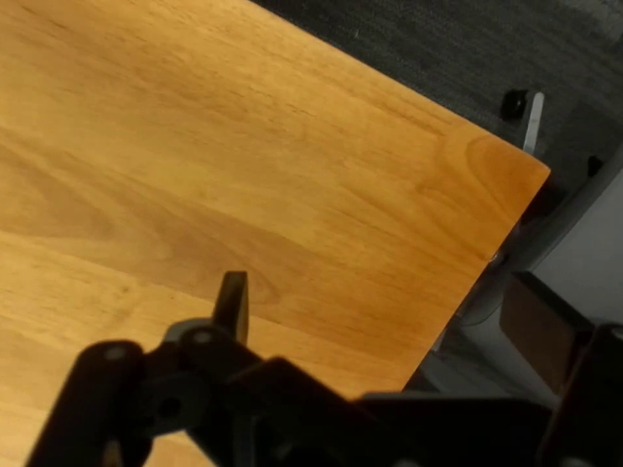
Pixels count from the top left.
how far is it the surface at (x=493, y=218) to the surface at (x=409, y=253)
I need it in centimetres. approx. 7.8 centimetres
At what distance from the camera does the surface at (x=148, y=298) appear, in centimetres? approx. 38.5 centimetres
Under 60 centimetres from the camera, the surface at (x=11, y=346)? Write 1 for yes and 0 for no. 1
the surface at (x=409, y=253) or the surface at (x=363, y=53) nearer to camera the surface at (x=409, y=253)
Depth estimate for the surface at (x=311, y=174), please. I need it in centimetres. approx. 36.9 centimetres
